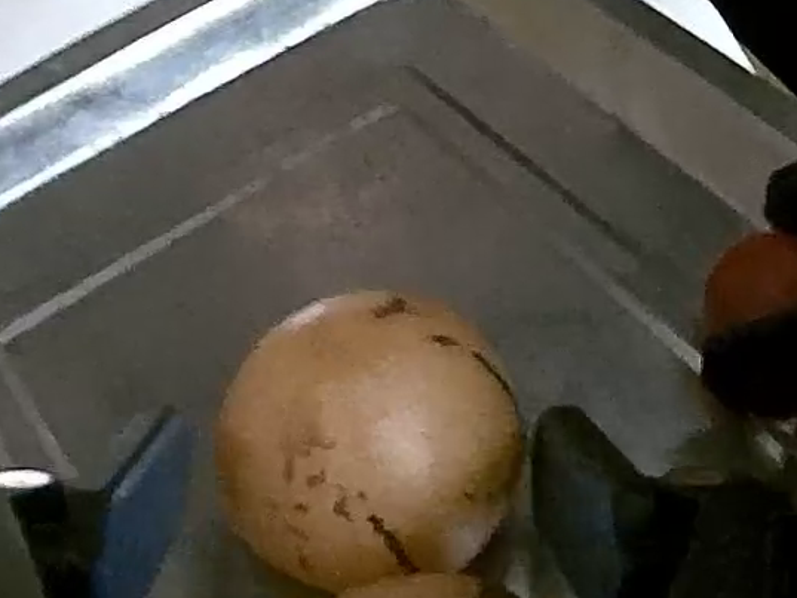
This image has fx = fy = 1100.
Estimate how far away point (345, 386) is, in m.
0.149
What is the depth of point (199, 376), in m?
0.196
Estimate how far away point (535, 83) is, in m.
0.239
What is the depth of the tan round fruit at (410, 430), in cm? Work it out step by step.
Real span ≈ 4.3 cm
Edges: (215, 464), (517, 412)
Span in the image = √((517 - 215)² + (464 - 412)²) = 306 px
Depth = focal length × real span / span in the image = 1100 × 4.3 / 306 = 15.5 cm
